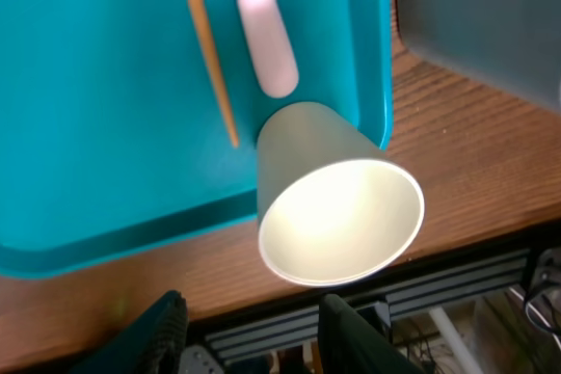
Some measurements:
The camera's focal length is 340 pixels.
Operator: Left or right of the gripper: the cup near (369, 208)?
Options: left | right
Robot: right
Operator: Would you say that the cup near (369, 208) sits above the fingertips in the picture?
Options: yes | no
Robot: yes
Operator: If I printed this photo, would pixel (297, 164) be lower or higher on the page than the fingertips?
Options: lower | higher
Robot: higher
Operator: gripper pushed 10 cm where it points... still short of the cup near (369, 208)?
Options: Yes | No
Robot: No
